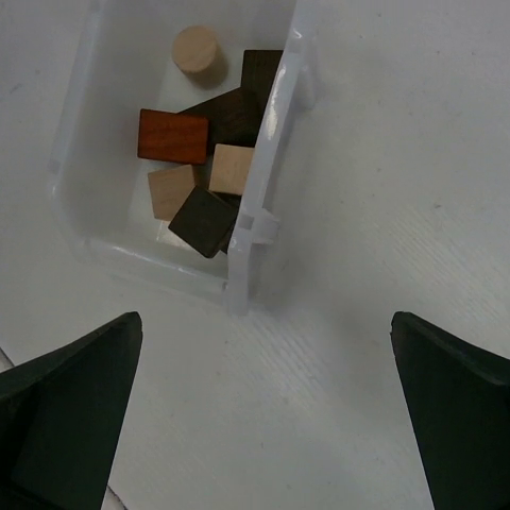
Horizontal side of the fingertips where the tan cube at 232,165 appears: left
to line up with the gripper, the dark block at 205,220 should go in the frame to the right.
